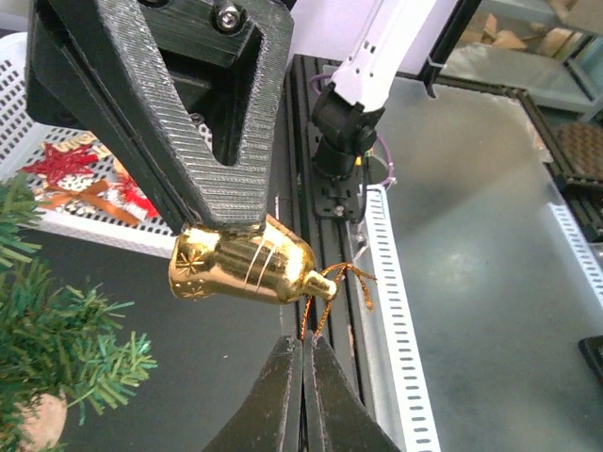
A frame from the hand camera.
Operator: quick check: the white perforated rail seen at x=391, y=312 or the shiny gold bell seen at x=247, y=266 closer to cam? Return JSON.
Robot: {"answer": "shiny gold bell"}
